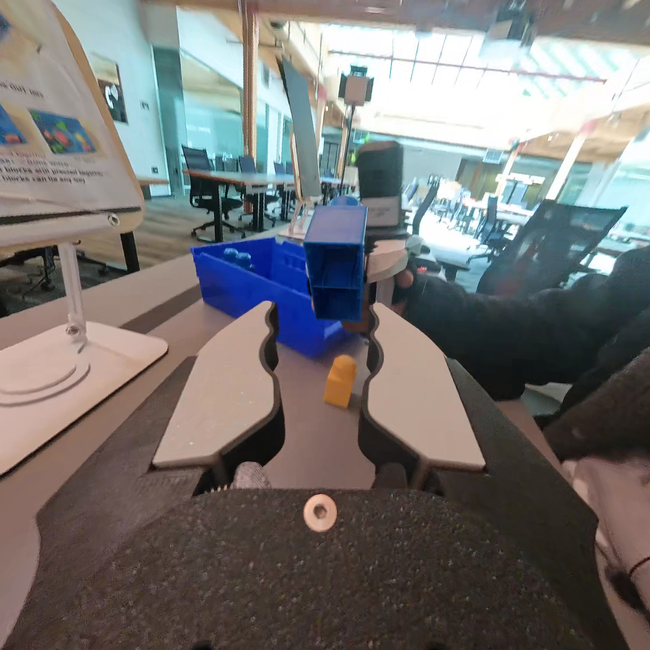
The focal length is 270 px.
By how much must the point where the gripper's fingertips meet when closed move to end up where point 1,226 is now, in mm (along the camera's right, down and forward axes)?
(-272, -74, 87)

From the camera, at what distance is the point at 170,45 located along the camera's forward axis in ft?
15.108

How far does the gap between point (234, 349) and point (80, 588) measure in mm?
61

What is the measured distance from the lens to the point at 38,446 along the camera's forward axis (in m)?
0.240

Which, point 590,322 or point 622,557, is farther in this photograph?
point 590,322

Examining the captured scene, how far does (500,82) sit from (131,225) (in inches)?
283.93

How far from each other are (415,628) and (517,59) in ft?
19.084

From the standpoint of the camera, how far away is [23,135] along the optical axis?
24.7 centimetres

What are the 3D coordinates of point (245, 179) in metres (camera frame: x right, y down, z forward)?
(-0.895, -1.629, 3.062)

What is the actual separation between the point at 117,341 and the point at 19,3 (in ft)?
1.132

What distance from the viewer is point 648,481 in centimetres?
23.9

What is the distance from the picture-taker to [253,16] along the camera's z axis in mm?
4108

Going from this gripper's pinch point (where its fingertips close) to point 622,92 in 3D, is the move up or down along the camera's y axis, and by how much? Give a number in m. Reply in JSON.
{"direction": "up", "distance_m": 3.843}

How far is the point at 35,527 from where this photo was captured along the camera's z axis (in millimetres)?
193

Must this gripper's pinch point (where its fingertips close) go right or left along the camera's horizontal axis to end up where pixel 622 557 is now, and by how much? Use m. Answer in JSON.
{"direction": "right", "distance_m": 0.237}

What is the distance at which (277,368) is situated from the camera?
38.5 centimetres

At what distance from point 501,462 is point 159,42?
7.194 m

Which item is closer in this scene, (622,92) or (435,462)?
(435,462)

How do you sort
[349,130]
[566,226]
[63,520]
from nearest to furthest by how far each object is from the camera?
[63,520] < [566,226] < [349,130]

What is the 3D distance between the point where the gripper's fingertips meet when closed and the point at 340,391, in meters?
0.203

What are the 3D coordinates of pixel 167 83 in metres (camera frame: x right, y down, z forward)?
(-2.869, -4.392, 4.965)

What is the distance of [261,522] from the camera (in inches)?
1.88

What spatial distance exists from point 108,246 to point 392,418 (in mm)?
3623

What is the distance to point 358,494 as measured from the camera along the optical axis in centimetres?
5.2

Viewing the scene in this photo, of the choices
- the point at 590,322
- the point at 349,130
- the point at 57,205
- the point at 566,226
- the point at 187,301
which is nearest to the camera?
the point at 57,205

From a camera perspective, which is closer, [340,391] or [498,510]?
[498,510]

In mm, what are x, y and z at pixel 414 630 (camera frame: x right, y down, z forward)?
(12, 42, 37)
